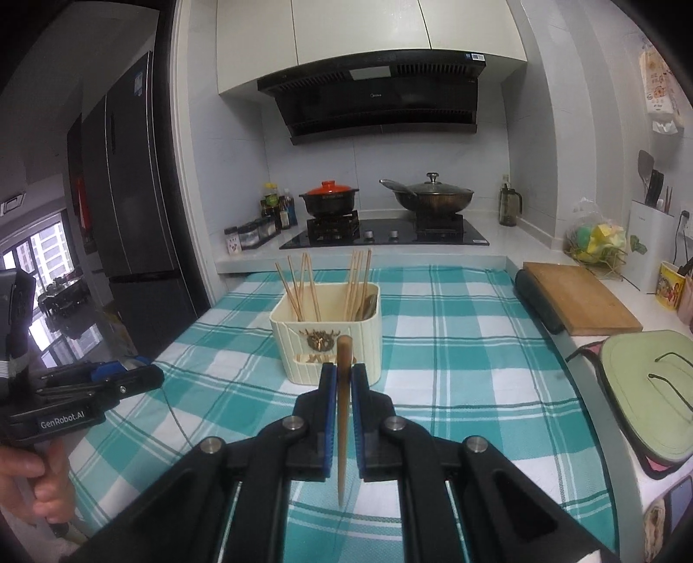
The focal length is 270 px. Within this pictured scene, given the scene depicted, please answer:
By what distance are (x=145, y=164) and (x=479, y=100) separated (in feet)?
4.965

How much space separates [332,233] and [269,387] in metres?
0.737

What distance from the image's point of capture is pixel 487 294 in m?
0.611

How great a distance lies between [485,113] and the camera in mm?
906

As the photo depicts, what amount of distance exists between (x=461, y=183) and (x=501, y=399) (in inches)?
43.90

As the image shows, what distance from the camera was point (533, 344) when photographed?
0.419 metres

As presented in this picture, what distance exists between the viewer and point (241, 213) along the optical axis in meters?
1.097

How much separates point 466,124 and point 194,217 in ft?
3.875

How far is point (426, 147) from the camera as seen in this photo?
42.32 inches

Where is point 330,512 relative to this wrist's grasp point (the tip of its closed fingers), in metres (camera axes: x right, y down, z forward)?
(-0.013, 0.201, 0.097)

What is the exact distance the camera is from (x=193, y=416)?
0.364 m

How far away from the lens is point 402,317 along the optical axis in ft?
1.879

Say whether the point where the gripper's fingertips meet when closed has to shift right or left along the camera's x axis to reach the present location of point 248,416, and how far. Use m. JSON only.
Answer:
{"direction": "left", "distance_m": 0.146}

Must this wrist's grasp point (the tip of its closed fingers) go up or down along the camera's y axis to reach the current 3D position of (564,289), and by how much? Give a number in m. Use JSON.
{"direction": "up", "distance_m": 0.058}

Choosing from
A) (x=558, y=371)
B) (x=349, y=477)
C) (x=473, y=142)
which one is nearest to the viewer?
(x=349, y=477)

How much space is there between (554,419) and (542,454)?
0.068 meters

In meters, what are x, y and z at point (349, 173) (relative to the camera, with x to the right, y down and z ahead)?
(0.040, -0.627, 1.228)

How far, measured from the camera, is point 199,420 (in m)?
0.358

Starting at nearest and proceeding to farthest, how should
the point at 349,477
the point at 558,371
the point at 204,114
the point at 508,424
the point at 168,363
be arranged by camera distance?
the point at 349,477, the point at 508,424, the point at 558,371, the point at 168,363, the point at 204,114

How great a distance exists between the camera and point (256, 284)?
0.832 metres

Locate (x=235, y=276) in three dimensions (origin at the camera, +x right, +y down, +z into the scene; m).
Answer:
(-0.410, -0.089, 0.974)

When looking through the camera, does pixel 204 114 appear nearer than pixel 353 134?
Yes

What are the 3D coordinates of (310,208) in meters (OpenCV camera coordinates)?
(-0.128, -0.370, 1.038)

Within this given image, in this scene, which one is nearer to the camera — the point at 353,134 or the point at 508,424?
the point at 508,424

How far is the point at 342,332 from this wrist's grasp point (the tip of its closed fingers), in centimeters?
23.0

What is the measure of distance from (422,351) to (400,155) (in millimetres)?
1041

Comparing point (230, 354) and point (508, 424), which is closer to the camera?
point (508, 424)
